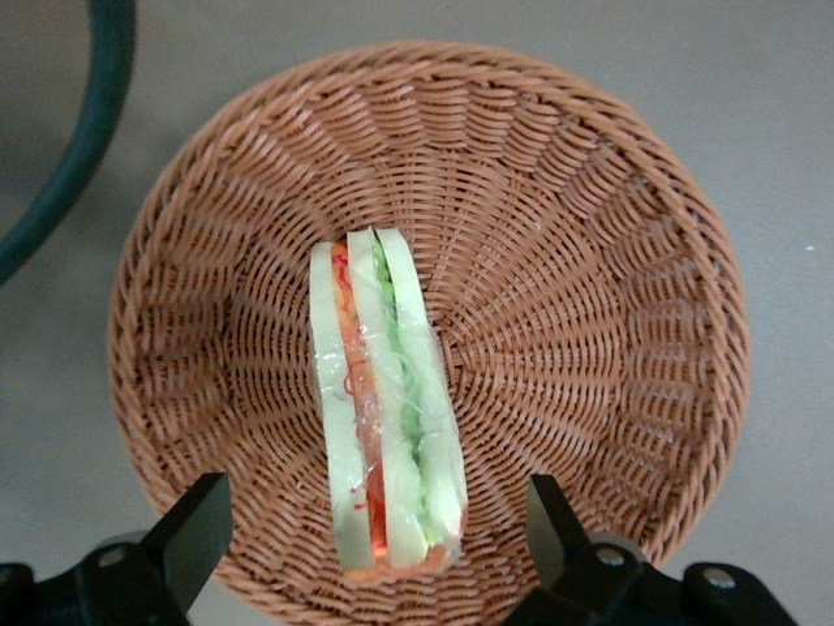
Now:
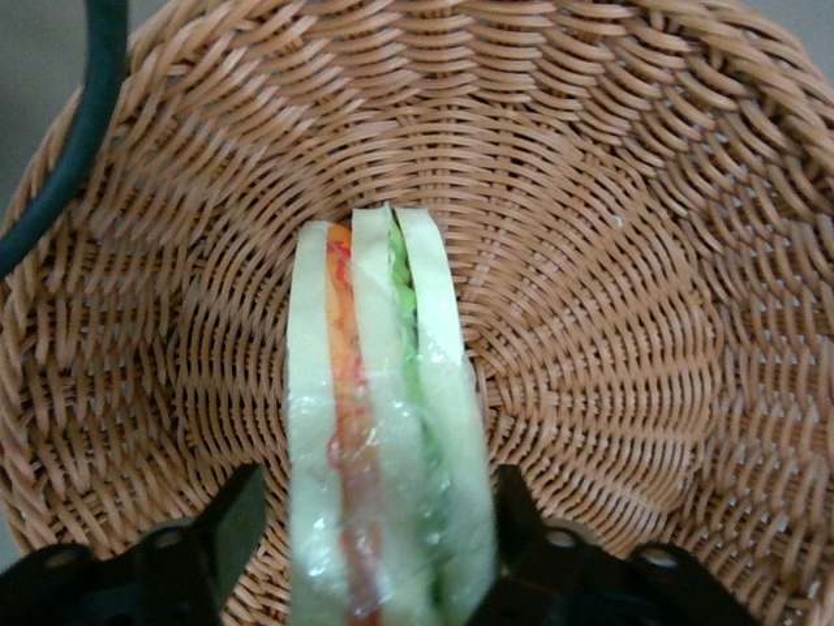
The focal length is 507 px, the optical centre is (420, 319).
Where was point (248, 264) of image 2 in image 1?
[276, 275]
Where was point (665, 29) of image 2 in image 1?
[539, 101]
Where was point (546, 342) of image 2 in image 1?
[491, 316]
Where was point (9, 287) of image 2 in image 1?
[125, 301]
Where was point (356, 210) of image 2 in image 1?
[349, 233]
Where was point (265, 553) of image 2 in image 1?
[302, 487]
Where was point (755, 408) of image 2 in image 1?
[649, 355]
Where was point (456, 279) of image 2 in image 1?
[423, 276]
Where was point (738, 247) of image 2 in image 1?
[622, 239]
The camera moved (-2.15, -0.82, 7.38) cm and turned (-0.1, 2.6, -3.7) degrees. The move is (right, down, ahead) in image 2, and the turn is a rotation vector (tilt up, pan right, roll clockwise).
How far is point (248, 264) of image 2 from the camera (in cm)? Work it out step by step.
Same point in image 1: (276, 275)
Lens distortion: small
Corrected for the turn = (276, 275) rotated by (0.1, -2.6, 3.7) degrees = (254, 263)
Parallax in x = 254 − 248 = 6 px, too small to triangulate
Depth by eye ≈ 19.0 cm
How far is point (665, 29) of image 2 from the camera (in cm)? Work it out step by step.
Same point in image 1: (539, 101)
Lens distortion: small
Corrected for the turn = (539, 101) rotated by (0.1, -2.6, 3.7) degrees = (529, 109)
Parallax in x = 529 − 665 = -136 px
Pixels from centre = 529 − 420 = 109 px
Depth = (focal length × move right − pixels from centre × move ahead) ÷ parallax = (507 × (-2.15) − 109 × 7.38) ÷ (-136) = (-1090.05 − 804.42) ÷ (-136) = -1894.47 ÷ (-136) = 13.9 cm
